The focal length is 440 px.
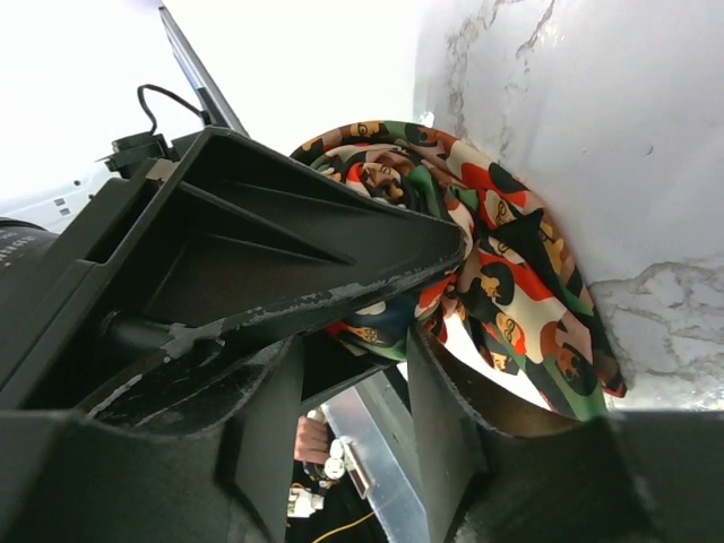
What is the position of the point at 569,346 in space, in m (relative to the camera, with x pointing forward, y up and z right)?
(0.114, -0.019, 0.054)

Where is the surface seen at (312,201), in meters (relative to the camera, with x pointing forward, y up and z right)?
(0.132, 0.021, -0.014)

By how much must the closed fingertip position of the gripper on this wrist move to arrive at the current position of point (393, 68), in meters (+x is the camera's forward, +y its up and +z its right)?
(0.007, 0.093, 0.014)

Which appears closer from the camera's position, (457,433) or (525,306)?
(457,433)

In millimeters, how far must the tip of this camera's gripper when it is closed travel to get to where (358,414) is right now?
415

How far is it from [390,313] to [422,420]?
0.126ft

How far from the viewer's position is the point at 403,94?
157 millimetres

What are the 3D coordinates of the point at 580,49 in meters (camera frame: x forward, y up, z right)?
(0.090, 0.046, 0.045)

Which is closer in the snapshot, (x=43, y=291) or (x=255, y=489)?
(x=255, y=489)

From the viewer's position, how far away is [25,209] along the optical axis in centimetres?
40.5

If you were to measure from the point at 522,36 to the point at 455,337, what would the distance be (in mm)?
129

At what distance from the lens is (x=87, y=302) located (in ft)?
0.288

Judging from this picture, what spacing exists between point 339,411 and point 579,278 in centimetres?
59.3

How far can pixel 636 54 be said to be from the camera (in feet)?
0.264

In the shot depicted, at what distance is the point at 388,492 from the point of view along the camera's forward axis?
56.6 cm

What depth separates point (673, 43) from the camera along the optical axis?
0.074 metres

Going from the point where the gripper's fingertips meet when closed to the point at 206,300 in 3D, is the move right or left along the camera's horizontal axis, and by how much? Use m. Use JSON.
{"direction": "left", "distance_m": 0.036}

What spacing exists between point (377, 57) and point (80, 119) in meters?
0.758

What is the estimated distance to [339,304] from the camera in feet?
0.367

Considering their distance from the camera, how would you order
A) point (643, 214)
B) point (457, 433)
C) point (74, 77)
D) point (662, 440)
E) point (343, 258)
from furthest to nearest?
point (74, 77)
point (343, 258)
point (643, 214)
point (457, 433)
point (662, 440)

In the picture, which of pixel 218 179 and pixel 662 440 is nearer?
pixel 662 440

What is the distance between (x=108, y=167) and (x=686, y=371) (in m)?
0.517

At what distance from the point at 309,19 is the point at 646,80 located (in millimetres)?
165

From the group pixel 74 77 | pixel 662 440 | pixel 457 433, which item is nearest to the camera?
pixel 662 440

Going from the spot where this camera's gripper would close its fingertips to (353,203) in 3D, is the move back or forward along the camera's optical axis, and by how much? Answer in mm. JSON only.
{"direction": "back", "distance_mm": 18}

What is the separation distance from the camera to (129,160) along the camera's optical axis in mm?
480

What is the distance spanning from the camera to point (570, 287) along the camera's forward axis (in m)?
0.115
